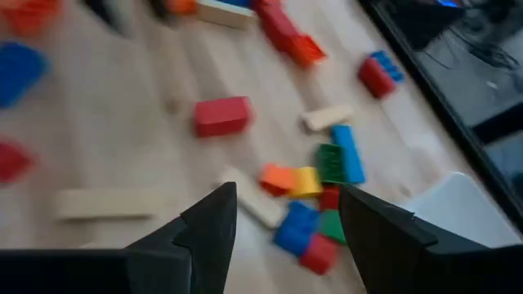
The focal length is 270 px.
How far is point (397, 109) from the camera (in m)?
0.411
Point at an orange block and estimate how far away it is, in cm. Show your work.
Location: (276, 178)
Edges: (260, 176), (294, 184)
Span in pixels = √((294 − 260)² + (184 − 176)²) = 35 px
Real span ≈ 3.6 cm
Depth = focal length × real span / span in pixels = 270 × 3.6 / 35 = 27.8 cm
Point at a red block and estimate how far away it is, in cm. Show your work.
Location: (222, 114)
Edges: (193, 120), (251, 113)
Span in pixels = √((251 − 193)² + (120 − 113)²) = 58 px
Real span ≈ 6.2 cm
Depth = focal length × real span / span in pixels = 270 × 6.2 / 58 = 28.9 cm
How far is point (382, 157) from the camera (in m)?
0.360
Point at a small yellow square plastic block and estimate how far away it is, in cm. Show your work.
Location: (307, 189)
Edges: (306, 167), (306, 197)
Span in pixels = 197 − 167 = 30 px
Real span ≈ 3.3 cm
Depth = focal length × real span / span in pixels = 270 × 3.3 / 30 = 29.7 cm
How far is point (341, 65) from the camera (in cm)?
41.6
